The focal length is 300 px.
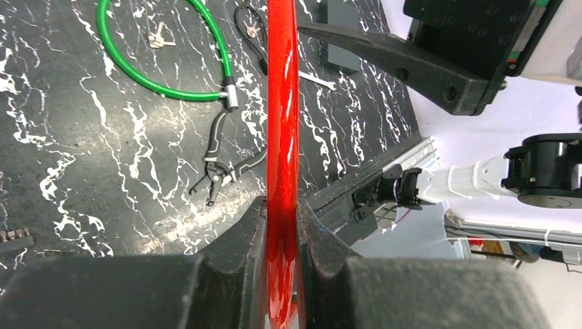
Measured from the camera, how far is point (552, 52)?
14.3cm

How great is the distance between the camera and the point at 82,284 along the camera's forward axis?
32 mm

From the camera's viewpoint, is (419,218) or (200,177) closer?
(200,177)

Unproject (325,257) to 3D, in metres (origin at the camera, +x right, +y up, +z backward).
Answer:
(0.010, -0.023, -0.075)

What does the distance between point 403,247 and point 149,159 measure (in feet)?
2.229

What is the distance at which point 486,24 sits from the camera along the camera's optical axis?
153mm

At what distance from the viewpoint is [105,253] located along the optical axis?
0.426 m

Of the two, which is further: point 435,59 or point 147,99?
point 147,99

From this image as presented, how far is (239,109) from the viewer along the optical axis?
557 mm

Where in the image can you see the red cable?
(281, 103)

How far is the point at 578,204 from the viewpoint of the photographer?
388 mm

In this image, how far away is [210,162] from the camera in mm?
513

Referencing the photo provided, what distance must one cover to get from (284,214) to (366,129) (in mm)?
673

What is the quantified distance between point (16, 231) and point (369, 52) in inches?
18.12

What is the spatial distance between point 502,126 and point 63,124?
93.1 cm

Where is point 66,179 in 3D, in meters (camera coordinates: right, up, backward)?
(-0.302, -0.016, -0.405)

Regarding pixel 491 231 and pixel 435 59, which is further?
pixel 491 231

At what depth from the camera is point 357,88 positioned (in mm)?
743
